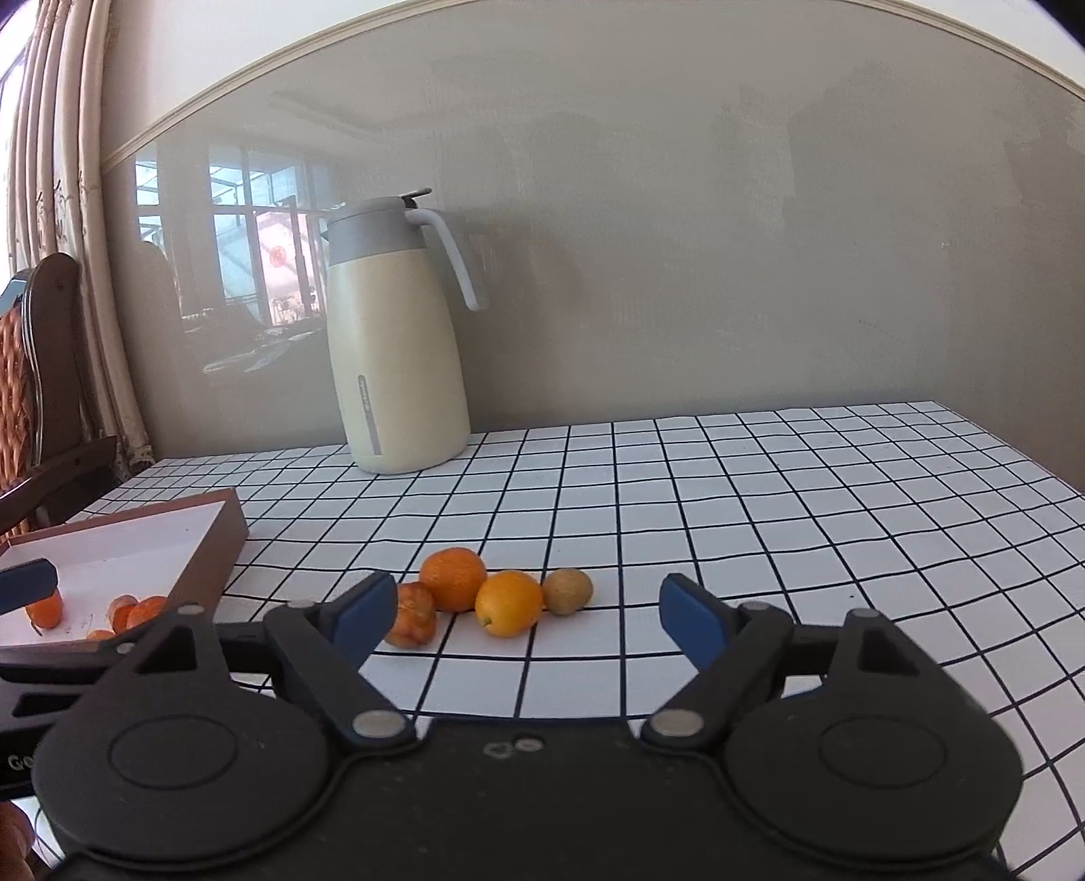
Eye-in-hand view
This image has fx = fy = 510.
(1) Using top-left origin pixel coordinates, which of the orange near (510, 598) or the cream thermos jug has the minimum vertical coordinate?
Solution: the cream thermos jug
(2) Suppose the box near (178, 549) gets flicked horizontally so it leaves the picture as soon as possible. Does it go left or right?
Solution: left
